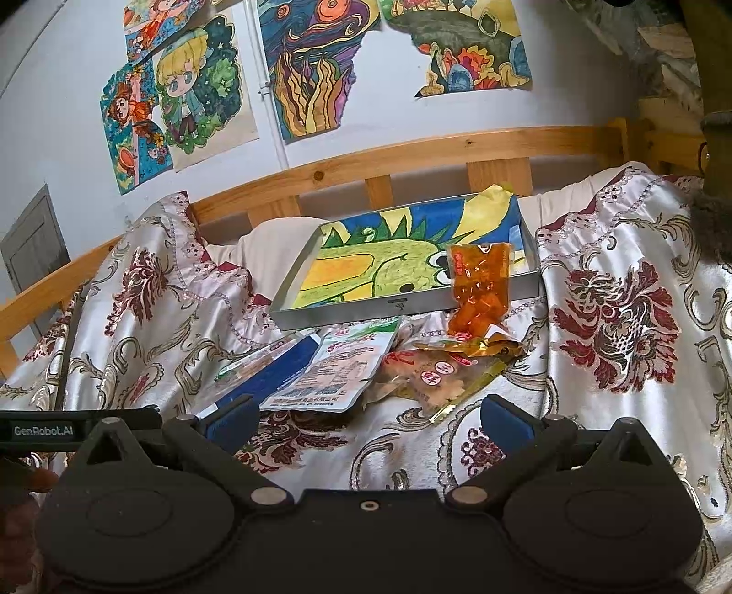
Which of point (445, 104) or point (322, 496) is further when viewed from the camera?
point (445, 104)

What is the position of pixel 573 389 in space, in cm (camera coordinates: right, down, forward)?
(14.1, 5.1, 20.3)

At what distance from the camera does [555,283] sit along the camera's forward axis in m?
0.304

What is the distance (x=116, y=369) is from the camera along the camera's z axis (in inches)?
12.05

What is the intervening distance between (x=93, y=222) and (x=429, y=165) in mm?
1067

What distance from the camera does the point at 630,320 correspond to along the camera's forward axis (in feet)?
0.779

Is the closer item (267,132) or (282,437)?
(282,437)

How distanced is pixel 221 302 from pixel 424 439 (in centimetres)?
35.6

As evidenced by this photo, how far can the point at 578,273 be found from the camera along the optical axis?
0.329m

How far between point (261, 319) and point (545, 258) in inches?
15.30

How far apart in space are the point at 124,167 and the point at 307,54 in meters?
0.611

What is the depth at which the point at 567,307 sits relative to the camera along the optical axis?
0.885 ft

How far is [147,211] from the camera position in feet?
1.874

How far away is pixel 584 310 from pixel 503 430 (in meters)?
0.238

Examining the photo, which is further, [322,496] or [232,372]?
[232,372]

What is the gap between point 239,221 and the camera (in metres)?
0.686

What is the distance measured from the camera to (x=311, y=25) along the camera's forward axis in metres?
0.502

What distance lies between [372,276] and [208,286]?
26.8 cm

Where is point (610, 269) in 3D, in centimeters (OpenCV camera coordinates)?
(26.9, -5.1, 31.0)

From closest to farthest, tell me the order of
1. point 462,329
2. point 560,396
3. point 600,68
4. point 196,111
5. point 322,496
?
point 322,496
point 560,396
point 462,329
point 600,68
point 196,111

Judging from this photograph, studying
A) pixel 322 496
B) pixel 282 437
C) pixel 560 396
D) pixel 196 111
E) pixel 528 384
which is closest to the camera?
pixel 322 496

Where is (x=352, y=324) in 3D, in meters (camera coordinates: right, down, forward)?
(-0.022, 0.011, 0.428)

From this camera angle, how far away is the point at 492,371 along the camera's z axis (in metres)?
0.255
